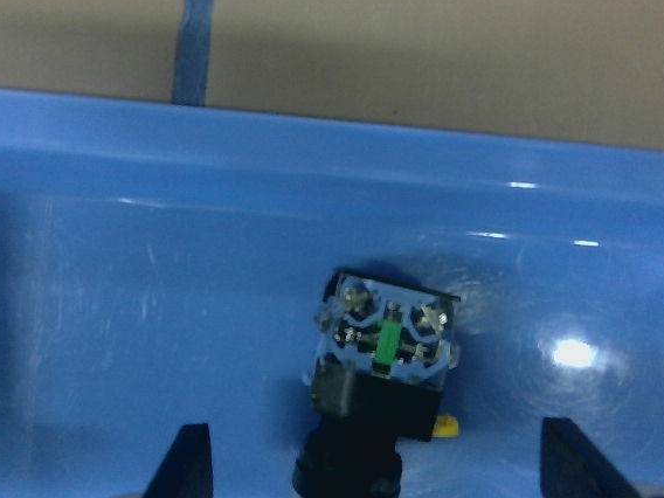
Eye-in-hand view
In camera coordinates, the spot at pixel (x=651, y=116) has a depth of 17.4 centimetres.
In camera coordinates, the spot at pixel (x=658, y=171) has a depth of 14.5 centimetres.
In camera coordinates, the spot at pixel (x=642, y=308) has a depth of 17.3 centimetres.
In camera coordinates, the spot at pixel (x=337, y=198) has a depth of 15.6 centimetres.
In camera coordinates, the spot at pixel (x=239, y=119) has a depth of 13.6 centimetres.
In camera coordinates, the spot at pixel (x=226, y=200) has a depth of 16.1 centimetres.
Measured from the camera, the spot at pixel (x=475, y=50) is 17.0 centimetres away.
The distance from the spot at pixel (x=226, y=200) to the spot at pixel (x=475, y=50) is 9.1 centimetres.
